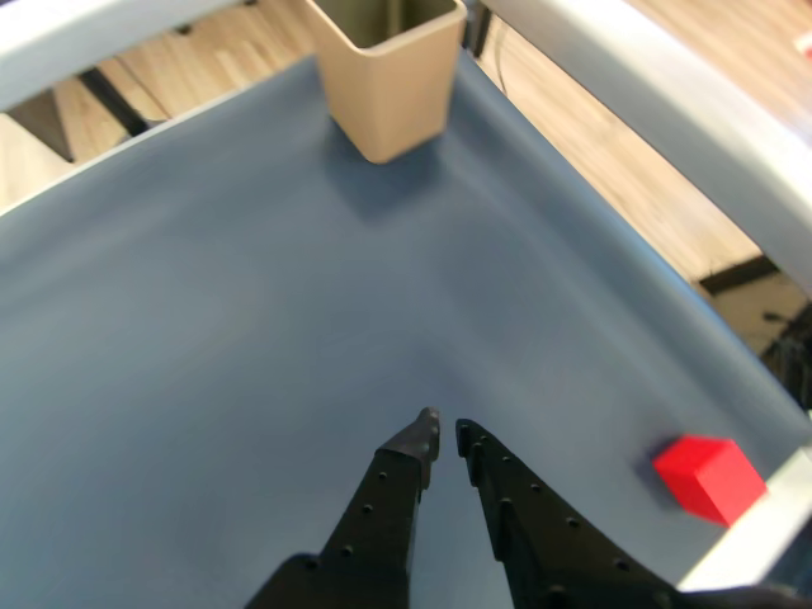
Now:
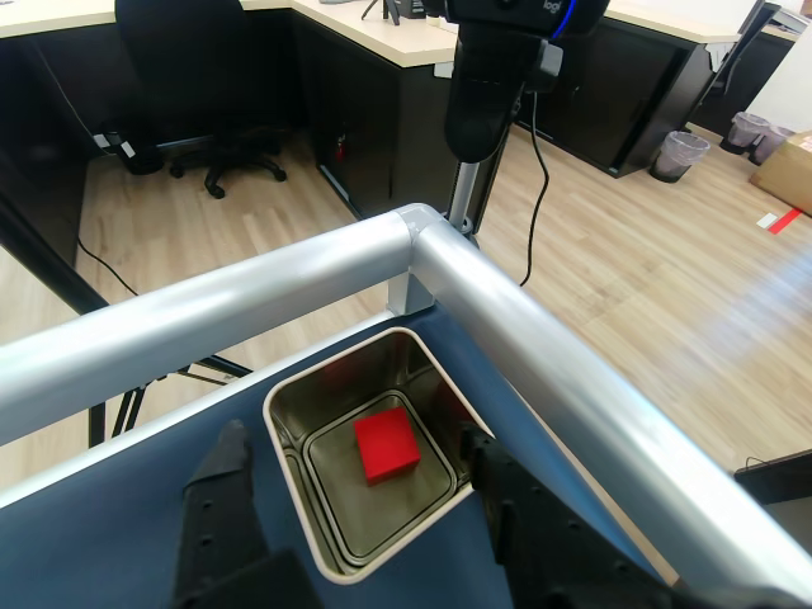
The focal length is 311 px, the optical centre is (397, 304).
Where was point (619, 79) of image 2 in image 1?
out of view
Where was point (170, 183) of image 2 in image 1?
out of view
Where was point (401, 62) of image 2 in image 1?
out of view
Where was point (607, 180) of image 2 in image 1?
out of view
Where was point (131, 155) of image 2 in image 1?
out of view
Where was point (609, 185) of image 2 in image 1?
out of view
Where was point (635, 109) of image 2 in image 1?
out of view
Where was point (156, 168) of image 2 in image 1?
out of view
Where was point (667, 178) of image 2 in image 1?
out of view
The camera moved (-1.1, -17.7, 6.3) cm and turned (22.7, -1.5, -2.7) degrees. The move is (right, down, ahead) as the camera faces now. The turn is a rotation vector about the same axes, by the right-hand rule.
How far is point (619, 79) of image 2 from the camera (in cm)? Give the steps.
Match in image 1: out of view, so can't triangulate
Estimated depth ≈ 149.3 cm
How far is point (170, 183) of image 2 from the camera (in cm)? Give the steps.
Match in image 1: out of view, so can't triangulate
Estimated depth ≈ 143.7 cm
